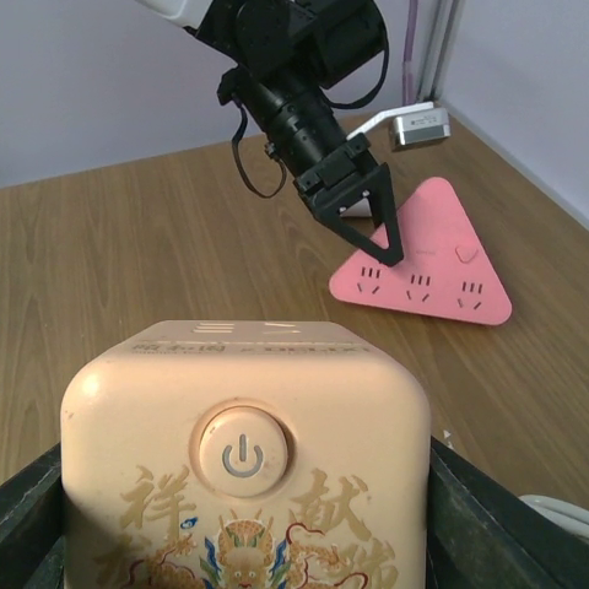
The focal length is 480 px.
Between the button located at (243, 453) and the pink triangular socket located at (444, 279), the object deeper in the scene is the pink triangular socket.
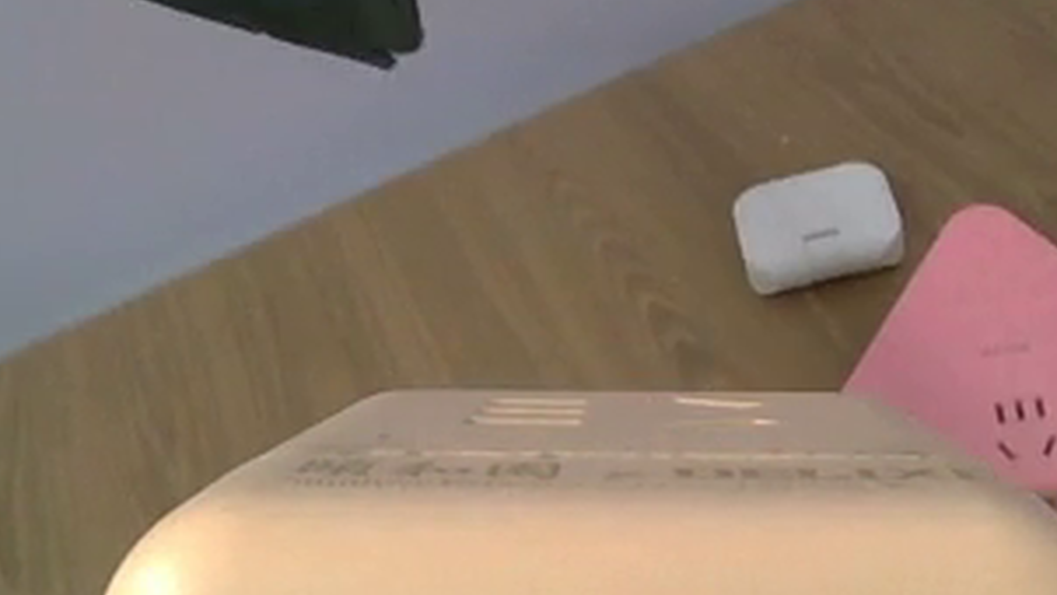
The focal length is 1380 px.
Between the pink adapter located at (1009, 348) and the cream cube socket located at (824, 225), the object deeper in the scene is the cream cube socket.
